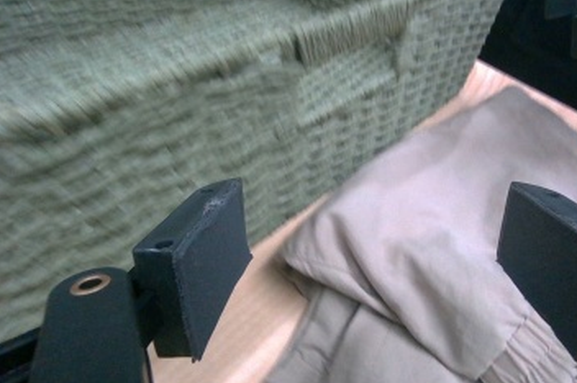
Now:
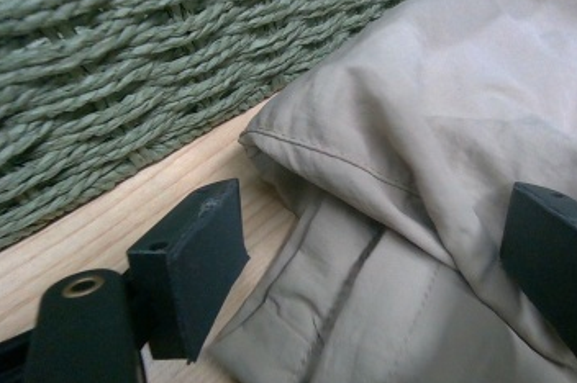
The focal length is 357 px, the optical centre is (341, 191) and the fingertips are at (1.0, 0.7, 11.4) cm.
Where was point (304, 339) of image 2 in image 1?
[317, 372]
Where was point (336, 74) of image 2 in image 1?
[326, 218]
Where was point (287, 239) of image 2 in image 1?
[304, 314]
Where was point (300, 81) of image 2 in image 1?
[307, 225]
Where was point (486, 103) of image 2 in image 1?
[418, 224]
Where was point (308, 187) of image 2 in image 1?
[316, 284]
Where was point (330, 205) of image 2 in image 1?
[328, 293]
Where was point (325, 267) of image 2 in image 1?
[327, 329]
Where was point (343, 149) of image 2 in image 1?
[334, 262]
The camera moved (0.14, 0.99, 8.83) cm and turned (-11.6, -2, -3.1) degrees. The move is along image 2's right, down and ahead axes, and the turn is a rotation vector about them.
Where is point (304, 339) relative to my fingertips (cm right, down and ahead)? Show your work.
In image 1: (317, 372)
Lens distortion: small
Without the rotation = (317, 372) rotated by (11.6, 2, 3.1) degrees = (324, 287)
Shift in y = 287 − 339 = -52 px
Pixels from centre = 287 − 191 = 96 px
Depth = (focal length × move down − pixels from centre × move ahead) ÷ shift = (357 × 0.99 − 96 × 8.83) ÷ (-52) = (353.43 − 847.68) ÷ (-52) = -494.25 ÷ (-52) = 9.5 cm
Right of the camera = (x − centre x) × depth ÷ focal length = (304 − 341) × 9.5 ÷ 357 = -1.0 cm
Down from the camera = (y − centre y) × depth ÷ focal length = (339 − 191) × 9.5 ÷ 357 = 3.9 cm
From the fingertips = (right, down, depth) − fingertips = (-1.0, 3.9, 9.5) − (1.0, 0.7, 11.4) = (-2.0, 3.2, -1.9) cm
If I closed now, would that point be between the fingertips? no
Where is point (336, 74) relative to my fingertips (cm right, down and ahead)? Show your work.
In image 1: (326, 218)
Lens distortion: small
Without the rotation = (326, 218) rotated by (11.6, 2, 3.1) degrees = (339, 145)
Shift in y = 145 − 74 = 71 px
Pixels from centre = 145 − 191 = -46 px
Depth = (focal length × move down − pixels from centre × move ahead) ÷ shift = (357 × 0.99 − (-46) × 8.83) ÷ 71 = (353.43 − (-406.18)) ÷ 71 = 759.61 ÷ 71 = 10.7 cm
Right of the camera = (x − centre x) × depth ÷ focal length = (336 − 341) × 10.7 ÷ 357 = -0.1 cm
Down from the camera = (y − centre y) × depth ÷ focal length = (74 − 191) × 10.7 ÷ 357 = -3.5 cm
From the fingertips = (right, down, depth) − fingertips = (-0.1, -3.5, 10.7) − (1.0, 0.7, 11.4) = (-1.1, -4.2, -0.7) cm
If I closed now, would that point be between the fingertips? no
